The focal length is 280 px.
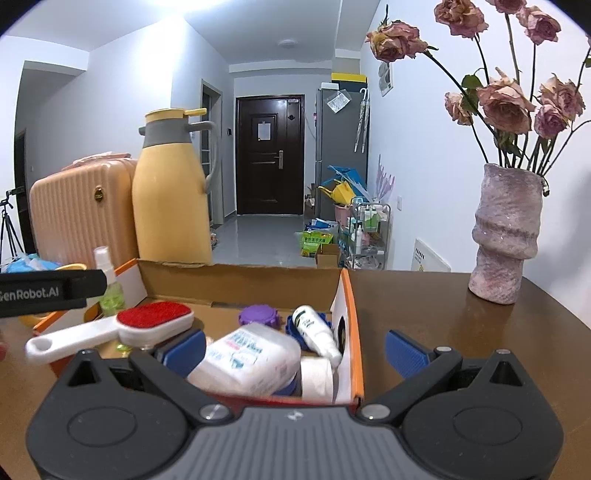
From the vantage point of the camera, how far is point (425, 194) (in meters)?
1.258

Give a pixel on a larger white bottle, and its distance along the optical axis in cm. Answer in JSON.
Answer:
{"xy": [248, 362], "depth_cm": 20.1}

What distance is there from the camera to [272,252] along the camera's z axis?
2975 mm

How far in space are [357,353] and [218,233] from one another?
3.697 meters

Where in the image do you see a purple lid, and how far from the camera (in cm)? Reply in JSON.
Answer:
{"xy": [259, 314], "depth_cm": 34.8}

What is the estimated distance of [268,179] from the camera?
4.361 m

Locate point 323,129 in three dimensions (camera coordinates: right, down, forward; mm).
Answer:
(292, -1439, 2636)

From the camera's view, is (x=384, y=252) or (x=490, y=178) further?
(x=384, y=252)

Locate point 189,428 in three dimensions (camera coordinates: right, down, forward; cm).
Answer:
(-2.5, 3.8, 5.3)

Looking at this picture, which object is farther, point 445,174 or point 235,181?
point 235,181

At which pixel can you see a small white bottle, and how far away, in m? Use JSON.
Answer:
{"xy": [316, 332], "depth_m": 0.268}

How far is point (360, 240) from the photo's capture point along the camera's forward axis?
1965mm

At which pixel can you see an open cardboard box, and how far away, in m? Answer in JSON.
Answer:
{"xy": [240, 282], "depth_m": 0.381}

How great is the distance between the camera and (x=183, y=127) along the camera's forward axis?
0.390m

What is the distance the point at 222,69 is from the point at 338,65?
5.913 ft

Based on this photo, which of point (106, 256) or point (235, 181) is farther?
point (235, 181)

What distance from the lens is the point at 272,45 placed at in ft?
9.612

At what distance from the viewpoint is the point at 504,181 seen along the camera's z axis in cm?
33.4

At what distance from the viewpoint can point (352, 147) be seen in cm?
268.0

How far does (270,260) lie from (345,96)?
1.923 metres

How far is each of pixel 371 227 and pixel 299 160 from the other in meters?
2.805

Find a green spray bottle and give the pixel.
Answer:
[110,290]
